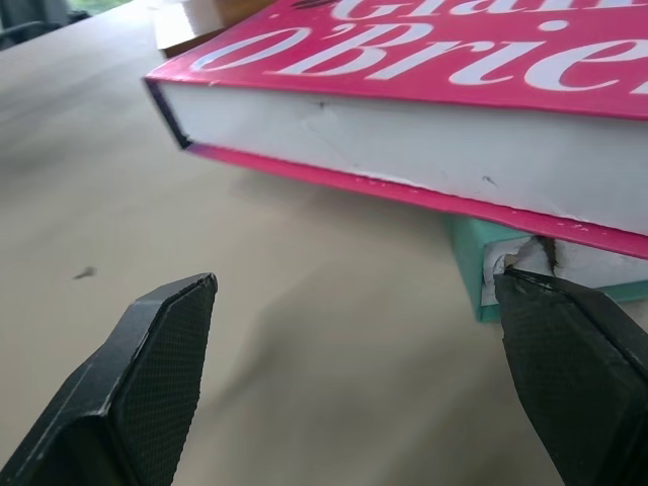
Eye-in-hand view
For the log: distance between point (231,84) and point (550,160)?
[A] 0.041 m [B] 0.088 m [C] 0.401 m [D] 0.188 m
[B]
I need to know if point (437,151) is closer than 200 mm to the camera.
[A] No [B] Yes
[B]
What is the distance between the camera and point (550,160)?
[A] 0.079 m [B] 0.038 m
[A]
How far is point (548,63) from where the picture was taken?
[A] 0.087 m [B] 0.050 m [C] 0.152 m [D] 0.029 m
[A]
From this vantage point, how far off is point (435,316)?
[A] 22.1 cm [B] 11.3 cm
[B]
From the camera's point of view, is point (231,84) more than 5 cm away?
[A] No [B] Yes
[B]
